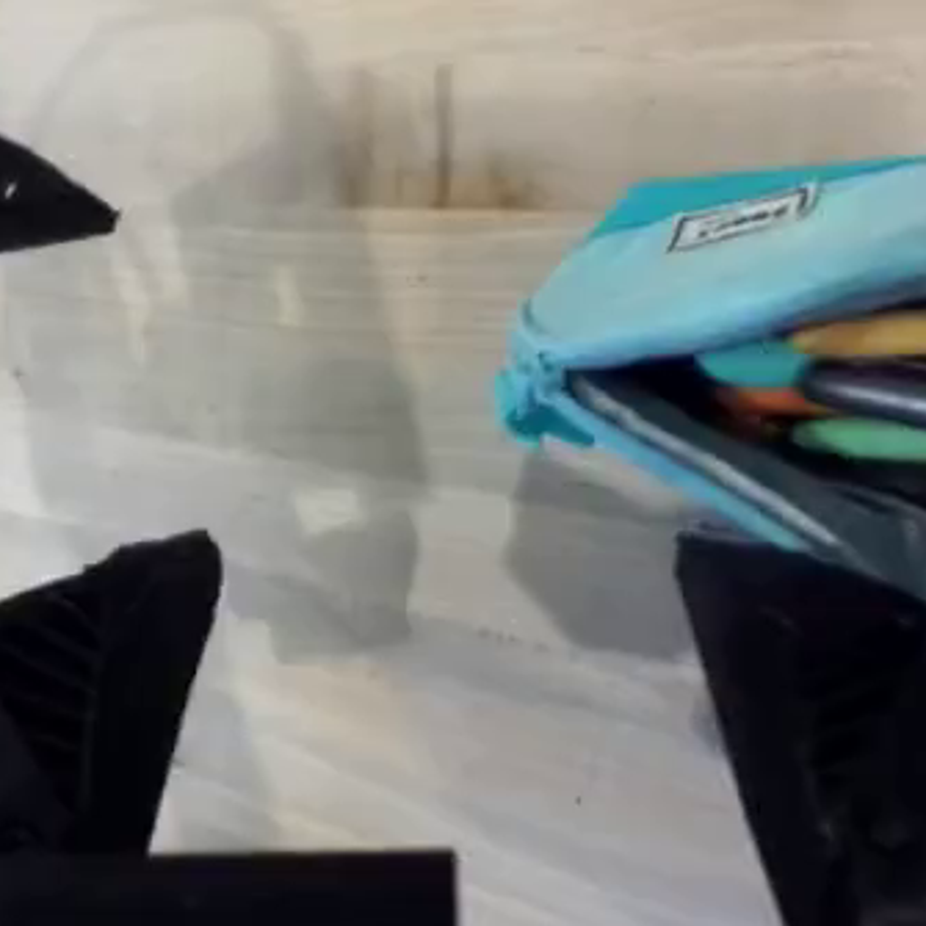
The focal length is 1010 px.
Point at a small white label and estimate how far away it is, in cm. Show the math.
Position in the image: (700, 230)
Endpoints: (675, 235), (810, 203)
Apparent size = √((810 - 675)² + (235 - 203)²) = 139 px
Actual size ≈ 3.2 cm
Distance = focal length · actual size / apparent size = 1010 · 3.2 / 139 = 23.3 cm
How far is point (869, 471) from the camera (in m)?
0.24
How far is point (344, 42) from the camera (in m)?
0.35
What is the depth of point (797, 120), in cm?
27.4
